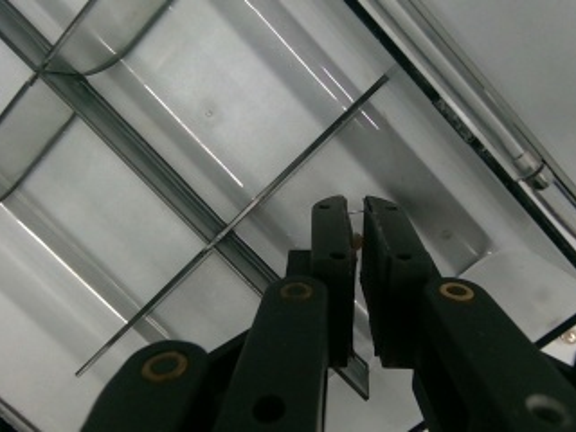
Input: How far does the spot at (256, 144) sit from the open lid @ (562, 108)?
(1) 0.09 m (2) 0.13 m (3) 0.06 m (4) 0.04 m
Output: 1
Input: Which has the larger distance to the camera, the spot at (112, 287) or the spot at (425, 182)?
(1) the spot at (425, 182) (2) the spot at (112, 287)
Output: 2
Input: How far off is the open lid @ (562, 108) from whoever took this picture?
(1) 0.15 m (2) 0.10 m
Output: 2
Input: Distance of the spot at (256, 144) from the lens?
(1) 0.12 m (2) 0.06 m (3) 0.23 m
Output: 1
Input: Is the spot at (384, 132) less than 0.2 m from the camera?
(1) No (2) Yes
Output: 2
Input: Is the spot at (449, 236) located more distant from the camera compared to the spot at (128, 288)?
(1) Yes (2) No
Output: 2
